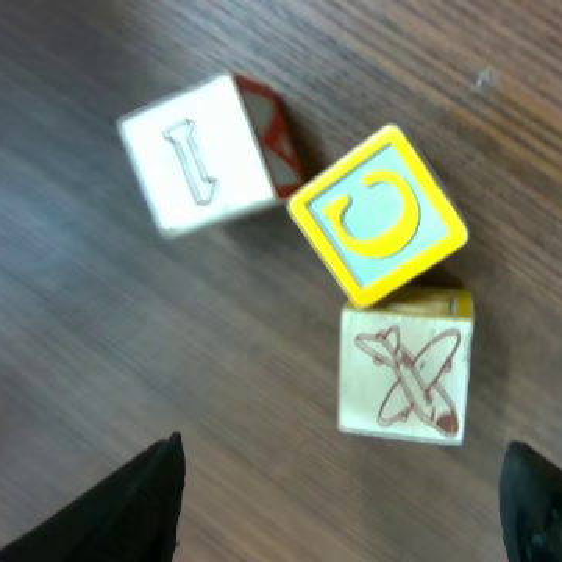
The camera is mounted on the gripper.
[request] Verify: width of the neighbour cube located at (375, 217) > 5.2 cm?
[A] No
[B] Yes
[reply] [A] No
